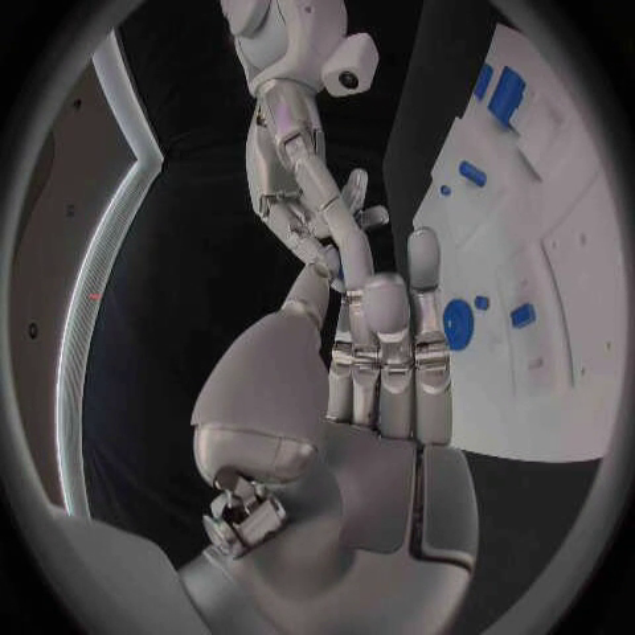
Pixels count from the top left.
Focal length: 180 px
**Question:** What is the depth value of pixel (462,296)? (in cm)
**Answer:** Approximately 20.6 centimeters.

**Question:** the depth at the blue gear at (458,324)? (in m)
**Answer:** Approximately 0.194 meters.

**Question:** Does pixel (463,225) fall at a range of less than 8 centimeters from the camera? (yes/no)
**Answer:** No.

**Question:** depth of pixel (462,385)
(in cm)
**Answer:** Approximately 19.2 centimeters.

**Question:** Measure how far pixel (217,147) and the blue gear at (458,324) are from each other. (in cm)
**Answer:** Approximately 131.9 centimeters.

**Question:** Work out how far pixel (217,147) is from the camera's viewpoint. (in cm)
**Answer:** Approximately 79.9 centimeters.

